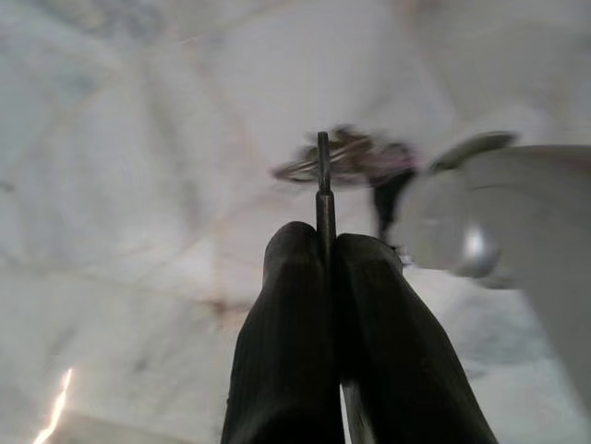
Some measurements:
Query: Please compare pixel (47, 406) and pixel (170, 319) and say which is nearer to the camera.
Result: pixel (170, 319)
Query: Estimate how far from the lens pixel (182, 211) is. Answer in mm. A rough figure will do.
Result: 612 millimetres
Query: Measure pixel (191, 18) to pixel (211, 114), straight line. Answer in mm. A rough figure will do.
Result: 142 millimetres
Query: Depth estimate for pixel (479, 341), please. Answer in mm. A rough figure will do.
Result: 601 millimetres
Query: Depth reading at pixel (480, 349)? Answer in mm. A rough figure will do.
Result: 604 millimetres
Query: the depth at pixel (191, 18)? Answer in mm. A rough figure will do.
Result: 559 millimetres
Query: How far does pixel (211, 114) lie from the point of view of this shot? Answer in mm. A rough figure will do.
Result: 580 millimetres
